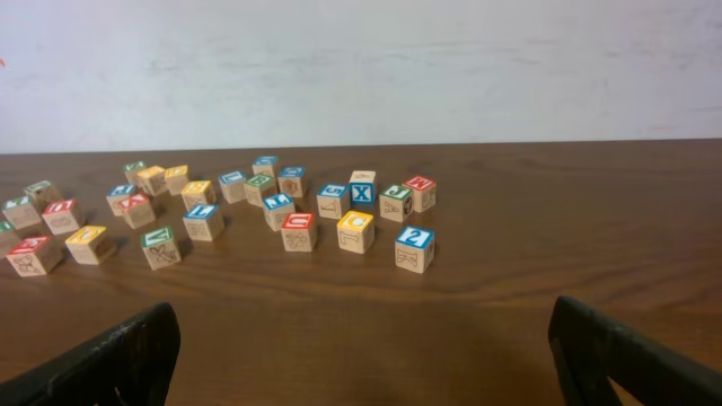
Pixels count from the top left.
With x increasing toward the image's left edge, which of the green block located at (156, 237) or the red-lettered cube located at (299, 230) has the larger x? The green block.
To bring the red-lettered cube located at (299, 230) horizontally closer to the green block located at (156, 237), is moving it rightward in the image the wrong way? Yes.
